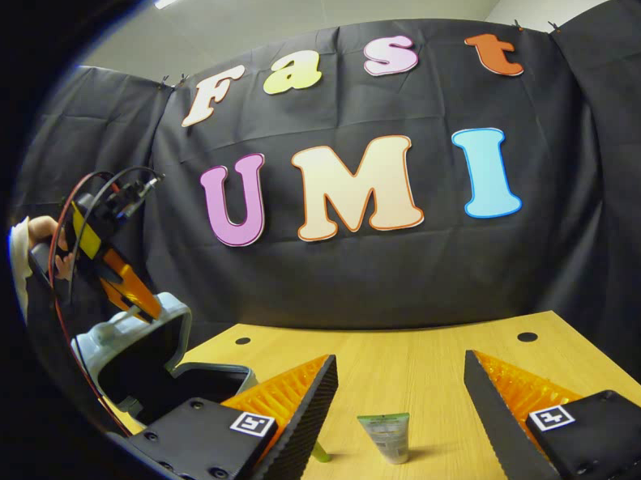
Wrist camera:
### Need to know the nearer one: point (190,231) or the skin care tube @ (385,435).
The skin care tube @ (385,435) sits closer.

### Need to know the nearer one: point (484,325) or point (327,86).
Point (484,325) sits closer.

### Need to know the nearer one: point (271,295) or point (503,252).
Point (503,252) sits closer.

